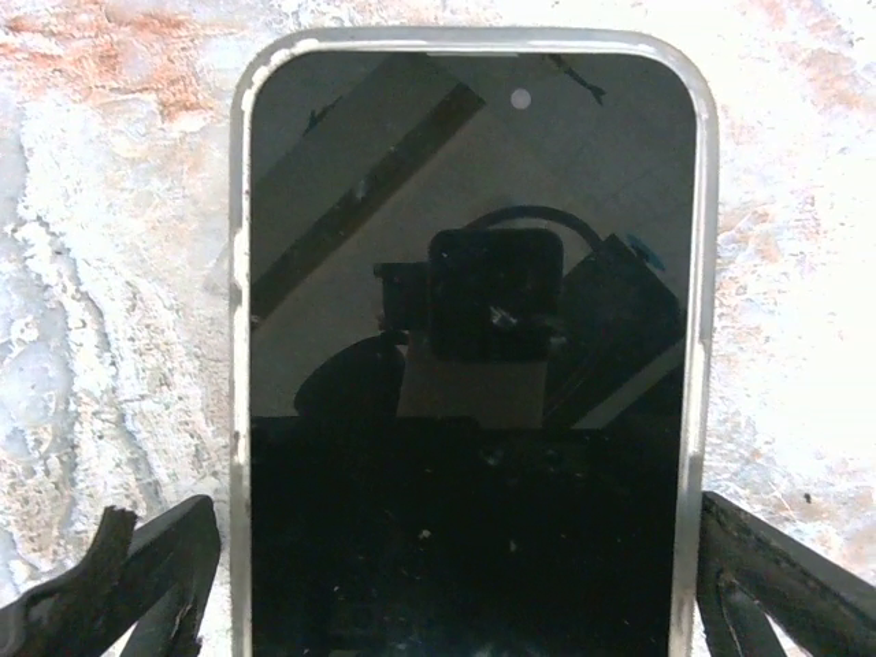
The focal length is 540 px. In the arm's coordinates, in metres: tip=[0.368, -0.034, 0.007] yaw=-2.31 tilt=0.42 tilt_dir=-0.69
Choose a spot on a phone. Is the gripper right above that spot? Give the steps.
Phone: at (472, 266)
Going straight down, the gripper lands at: (454, 525)
Error right in the picture ≈ 0.003 m
Error up in the picture ≈ 0.046 m
Picture right, in the arm's axes = (cos(yaw), sin(yaw)) = (cos(-2.31), sin(-2.31)) = (-0.674, -0.739)
Picture up, in the arm's axes = (-sin(yaw), cos(yaw)) = (0.739, -0.674)
Move = error right × picture right + error up × picture up = 0.003 × (-0.674, -0.739) + 0.046 × (0.739, -0.674) = (0.032, -0.033) m
New position = tip + move = (0.368, -0.034) + (0.032, -0.033) = (0.400, -0.067) m
Length of the move = √(0.032² + (-0.033)²) = 0.046 m
Lined up (within 0.02 m)? 0.046 ≥ 0.02, so no
